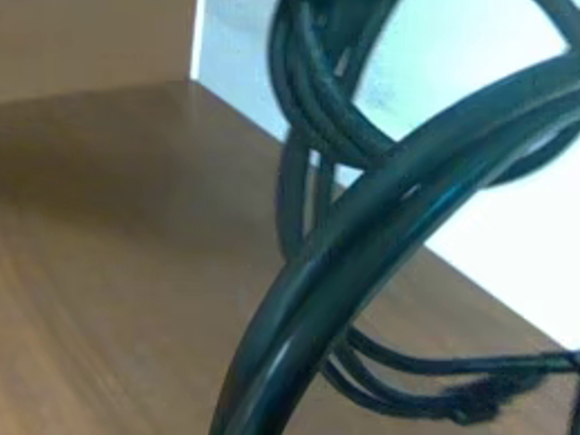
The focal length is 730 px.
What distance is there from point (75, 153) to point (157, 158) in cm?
10.2

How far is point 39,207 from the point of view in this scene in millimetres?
768

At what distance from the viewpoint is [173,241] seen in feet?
2.472

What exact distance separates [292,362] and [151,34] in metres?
1.035

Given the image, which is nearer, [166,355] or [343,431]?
[343,431]

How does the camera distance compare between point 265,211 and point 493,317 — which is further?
point 265,211

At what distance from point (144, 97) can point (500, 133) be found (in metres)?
1.002

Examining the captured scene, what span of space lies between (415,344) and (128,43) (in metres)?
0.626

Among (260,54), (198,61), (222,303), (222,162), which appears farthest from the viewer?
(198,61)

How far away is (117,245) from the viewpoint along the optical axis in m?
0.730

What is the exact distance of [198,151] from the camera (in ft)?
3.066

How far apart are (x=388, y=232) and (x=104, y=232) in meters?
0.684

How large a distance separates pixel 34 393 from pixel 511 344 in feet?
1.410

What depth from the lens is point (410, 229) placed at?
0.095m

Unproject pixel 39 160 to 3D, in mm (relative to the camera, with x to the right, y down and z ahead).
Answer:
(-302, -69, 854)

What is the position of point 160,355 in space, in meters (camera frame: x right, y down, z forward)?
(-0.110, 0.116, 0.605)

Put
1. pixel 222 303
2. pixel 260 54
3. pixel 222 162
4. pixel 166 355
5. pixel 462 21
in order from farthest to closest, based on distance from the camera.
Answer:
pixel 260 54 → pixel 222 162 → pixel 462 21 → pixel 222 303 → pixel 166 355

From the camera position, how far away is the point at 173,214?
79.7 cm

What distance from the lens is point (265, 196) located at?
2.831 feet

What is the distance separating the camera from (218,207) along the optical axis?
82.6 cm

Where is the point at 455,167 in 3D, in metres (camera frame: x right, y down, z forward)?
(0.021, -0.006, 0.097)

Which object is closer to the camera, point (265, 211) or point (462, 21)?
point (462, 21)

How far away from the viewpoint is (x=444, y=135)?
0.322 ft
